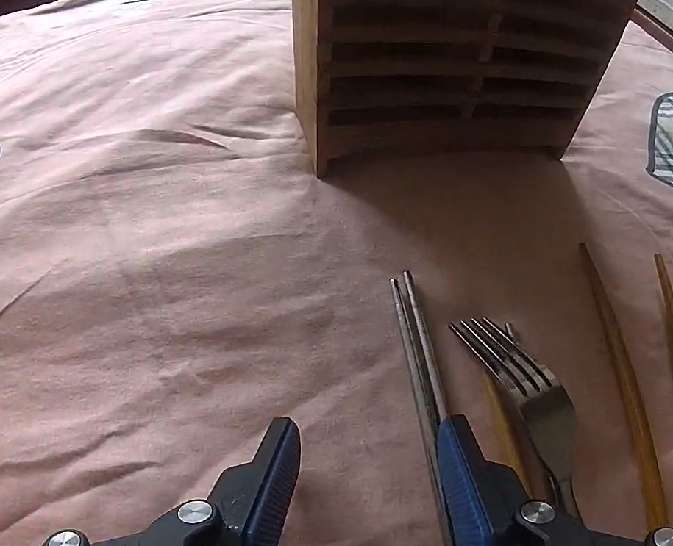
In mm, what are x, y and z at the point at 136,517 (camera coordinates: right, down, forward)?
(-60, 69, 109)

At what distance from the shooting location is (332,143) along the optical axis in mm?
190

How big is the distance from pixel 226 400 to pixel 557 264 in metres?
0.14

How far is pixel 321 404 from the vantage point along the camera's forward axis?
136 mm

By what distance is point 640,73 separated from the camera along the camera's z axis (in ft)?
1.06

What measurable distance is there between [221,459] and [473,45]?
0.580 feet

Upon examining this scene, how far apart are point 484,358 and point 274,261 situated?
0.08 m

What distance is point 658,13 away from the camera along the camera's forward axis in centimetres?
41.7

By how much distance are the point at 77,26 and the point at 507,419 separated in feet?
1.44

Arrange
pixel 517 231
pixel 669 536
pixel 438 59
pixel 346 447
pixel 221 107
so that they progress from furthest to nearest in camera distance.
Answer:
pixel 221 107, pixel 517 231, pixel 438 59, pixel 346 447, pixel 669 536

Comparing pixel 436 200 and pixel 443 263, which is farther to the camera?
pixel 436 200

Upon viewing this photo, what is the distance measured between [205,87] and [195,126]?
0.04m

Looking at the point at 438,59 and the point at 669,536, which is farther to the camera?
the point at 438,59

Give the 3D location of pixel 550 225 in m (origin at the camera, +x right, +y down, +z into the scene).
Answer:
(0.097, -0.023, 0.191)

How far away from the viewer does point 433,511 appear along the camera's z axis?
11.7 cm

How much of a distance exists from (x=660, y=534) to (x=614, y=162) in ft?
0.76

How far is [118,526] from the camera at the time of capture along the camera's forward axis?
10.6cm

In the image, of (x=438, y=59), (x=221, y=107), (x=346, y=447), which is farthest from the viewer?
(x=221, y=107)

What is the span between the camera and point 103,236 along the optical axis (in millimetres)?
170

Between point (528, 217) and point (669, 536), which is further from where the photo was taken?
point (528, 217)

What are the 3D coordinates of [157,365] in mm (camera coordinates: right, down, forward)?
(-59, 29, 140)

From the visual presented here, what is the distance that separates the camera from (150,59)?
10.37 inches

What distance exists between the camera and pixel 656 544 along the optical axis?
5.8 centimetres
